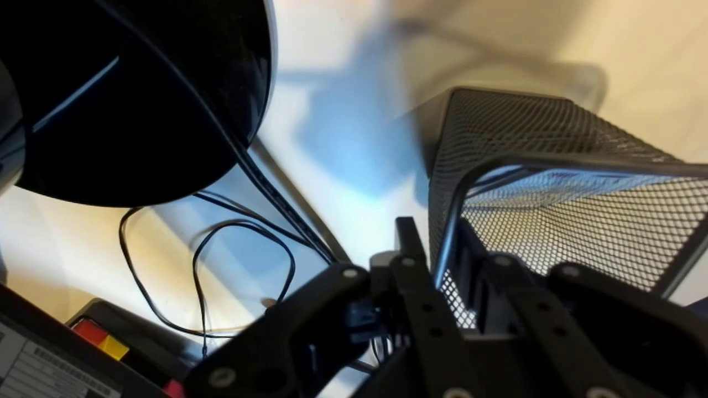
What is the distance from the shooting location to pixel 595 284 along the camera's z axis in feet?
0.370

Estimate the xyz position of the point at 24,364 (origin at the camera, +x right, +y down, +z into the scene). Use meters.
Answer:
(-0.114, 0.057, 0.140)

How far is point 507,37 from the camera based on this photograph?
21.3 centimetres

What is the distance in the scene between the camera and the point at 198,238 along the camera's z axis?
0.273 m

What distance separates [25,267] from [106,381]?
0.162 m

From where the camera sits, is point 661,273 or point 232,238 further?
point 232,238

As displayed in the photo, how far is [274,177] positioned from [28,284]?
195 mm

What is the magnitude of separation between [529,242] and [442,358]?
21.8cm

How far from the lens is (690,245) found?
17.1 centimetres

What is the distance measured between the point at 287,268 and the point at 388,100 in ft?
0.475

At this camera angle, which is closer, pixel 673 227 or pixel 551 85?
pixel 673 227

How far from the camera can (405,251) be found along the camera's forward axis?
0.448 ft

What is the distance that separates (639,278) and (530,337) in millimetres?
143

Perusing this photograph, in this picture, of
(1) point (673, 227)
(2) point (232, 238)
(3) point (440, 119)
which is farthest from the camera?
(2) point (232, 238)

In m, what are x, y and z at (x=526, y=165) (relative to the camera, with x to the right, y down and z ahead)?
(0.058, -0.012, 0.139)

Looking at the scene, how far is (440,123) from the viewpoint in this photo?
9.42 inches

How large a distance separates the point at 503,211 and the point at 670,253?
0.111 metres

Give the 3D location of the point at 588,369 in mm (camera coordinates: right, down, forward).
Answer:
(43, 31, 75)

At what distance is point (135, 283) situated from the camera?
29.4 cm

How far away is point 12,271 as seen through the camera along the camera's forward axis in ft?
0.903

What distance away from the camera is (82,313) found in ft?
0.973

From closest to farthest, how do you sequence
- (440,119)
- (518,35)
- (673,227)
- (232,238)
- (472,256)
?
(472,256) < (673,227) < (518,35) < (440,119) < (232,238)
